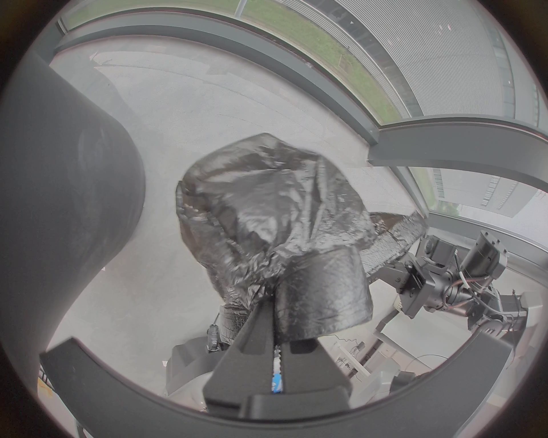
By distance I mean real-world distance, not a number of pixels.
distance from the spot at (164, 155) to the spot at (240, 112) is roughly 206mm
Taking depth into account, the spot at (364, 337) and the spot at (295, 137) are 2066mm apart.
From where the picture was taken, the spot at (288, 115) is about 359mm away.
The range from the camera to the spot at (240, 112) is 308mm.
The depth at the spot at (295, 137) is 385mm.
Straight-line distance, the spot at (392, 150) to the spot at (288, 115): 424mm.
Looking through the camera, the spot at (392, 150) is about 437mm away.
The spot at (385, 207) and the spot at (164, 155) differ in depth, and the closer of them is the spot at (164, 155).
